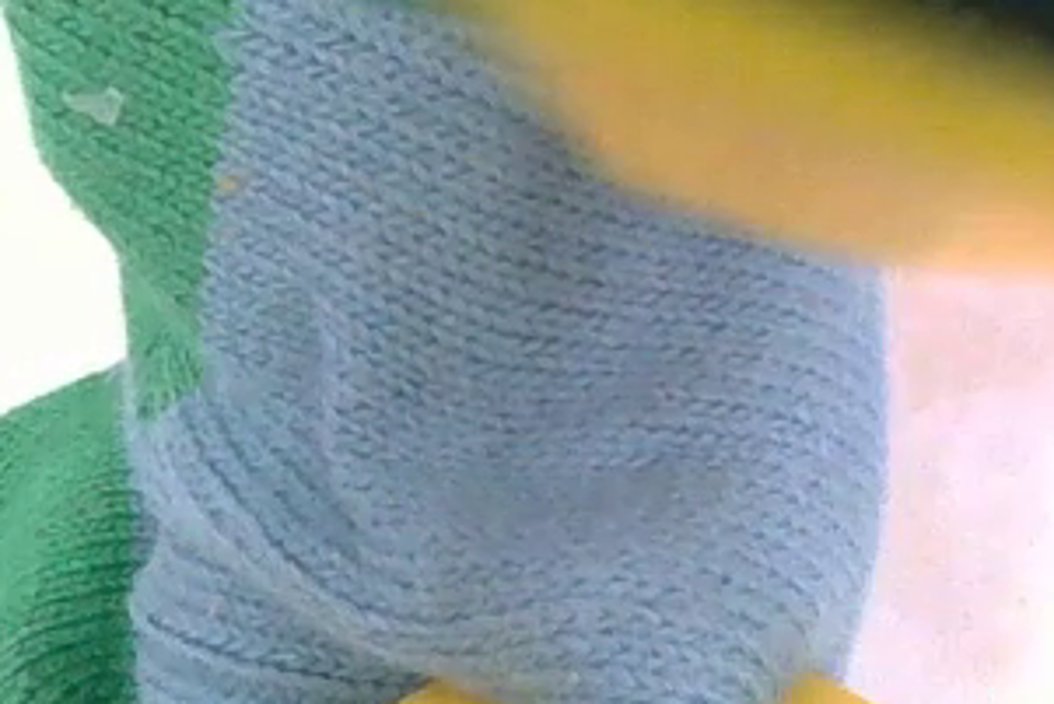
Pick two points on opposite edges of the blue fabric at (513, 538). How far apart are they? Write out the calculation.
Actual size: about 4.4 cm
Opposite edges: (186, 396), (818, 671)
Size in the image = sqrt((818 - 186)^2 + (671 - 396)^2) = 689 px
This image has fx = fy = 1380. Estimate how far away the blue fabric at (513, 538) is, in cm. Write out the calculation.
Depth = focal length * actual size / size in the image = 1380 * 4.4 / 689 = 8.8 cm
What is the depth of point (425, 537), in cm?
8.1
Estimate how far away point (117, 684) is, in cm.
10.8
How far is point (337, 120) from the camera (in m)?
0.080
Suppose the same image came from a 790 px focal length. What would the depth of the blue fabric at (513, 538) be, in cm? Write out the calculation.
Depth = focal length * actual size / size in the image = 790 * 4.4 / 689 = 5.0 cm
